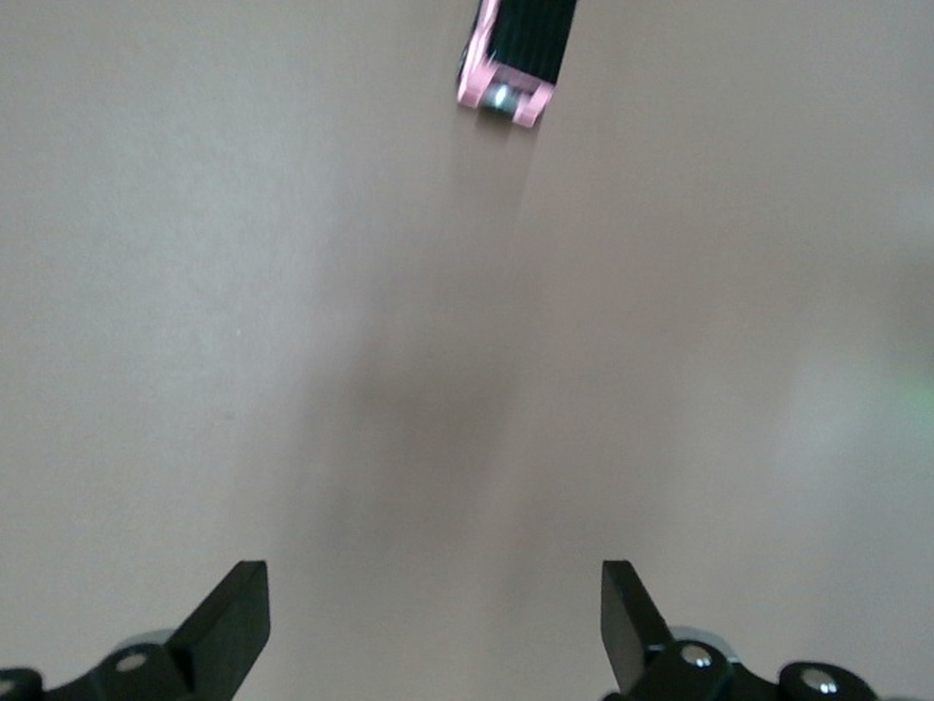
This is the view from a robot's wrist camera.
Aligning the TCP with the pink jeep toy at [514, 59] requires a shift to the right.
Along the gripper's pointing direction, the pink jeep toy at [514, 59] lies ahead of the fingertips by 5.5 inches.
